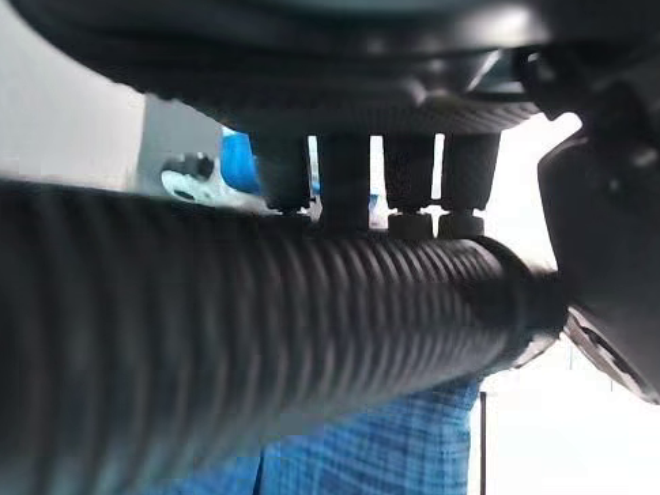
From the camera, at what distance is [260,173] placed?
0.122m

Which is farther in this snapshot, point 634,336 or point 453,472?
point 453,472

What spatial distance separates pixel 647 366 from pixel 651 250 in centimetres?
2.6

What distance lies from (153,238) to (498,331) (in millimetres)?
58

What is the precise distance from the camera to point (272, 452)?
149mm

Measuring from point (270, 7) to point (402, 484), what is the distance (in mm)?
129

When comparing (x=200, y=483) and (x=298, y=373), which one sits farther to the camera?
(x=200, y=483)

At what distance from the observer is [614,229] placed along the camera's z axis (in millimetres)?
59

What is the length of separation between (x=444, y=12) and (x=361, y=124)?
0.033m

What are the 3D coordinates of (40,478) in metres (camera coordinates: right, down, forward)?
(-0.024, 0.020, 0.037)

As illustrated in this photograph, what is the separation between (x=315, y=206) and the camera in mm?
133

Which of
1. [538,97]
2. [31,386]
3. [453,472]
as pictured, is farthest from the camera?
[453,472]

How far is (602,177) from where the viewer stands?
0.190ft

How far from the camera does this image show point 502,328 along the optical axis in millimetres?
73

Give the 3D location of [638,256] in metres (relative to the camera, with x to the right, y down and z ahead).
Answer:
(0.047, 0.001, 0.058)

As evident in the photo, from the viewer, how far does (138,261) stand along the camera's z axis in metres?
0.043

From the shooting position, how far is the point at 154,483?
0.046 metres

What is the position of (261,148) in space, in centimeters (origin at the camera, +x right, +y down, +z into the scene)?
(-1.7, -2.5, 11.2)

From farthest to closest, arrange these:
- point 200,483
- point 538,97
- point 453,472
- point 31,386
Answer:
point 200,483
point 453,472
point 538,97
point 31,386

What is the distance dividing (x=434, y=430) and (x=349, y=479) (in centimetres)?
3.6

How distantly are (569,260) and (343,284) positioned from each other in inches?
1.84

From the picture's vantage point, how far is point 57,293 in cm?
3.9

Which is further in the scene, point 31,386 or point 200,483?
point 200,483
